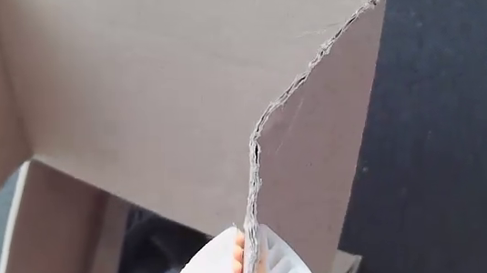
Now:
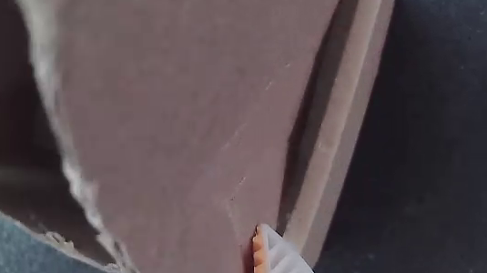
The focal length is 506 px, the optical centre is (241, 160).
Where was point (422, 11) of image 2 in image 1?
[382, 264]
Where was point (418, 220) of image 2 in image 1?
out of view
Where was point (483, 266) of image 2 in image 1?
out of view
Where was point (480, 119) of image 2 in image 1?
out of view
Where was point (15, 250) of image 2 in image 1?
out of view
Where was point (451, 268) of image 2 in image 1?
out of view
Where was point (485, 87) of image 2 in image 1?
out of view
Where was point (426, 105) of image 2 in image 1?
out of view
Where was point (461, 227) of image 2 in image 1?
out of view
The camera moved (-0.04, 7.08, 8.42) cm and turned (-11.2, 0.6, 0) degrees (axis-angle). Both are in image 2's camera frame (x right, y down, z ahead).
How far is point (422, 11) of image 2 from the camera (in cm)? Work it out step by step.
Match in image 1: (382, 264)
Lens distortion: too large to triangulate
Depth by eye ≈ 19.7 cm
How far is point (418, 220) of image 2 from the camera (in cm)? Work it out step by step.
Match in image 1: out of view, so can't triangulate
Depth by eye ≈ 20.4 cm
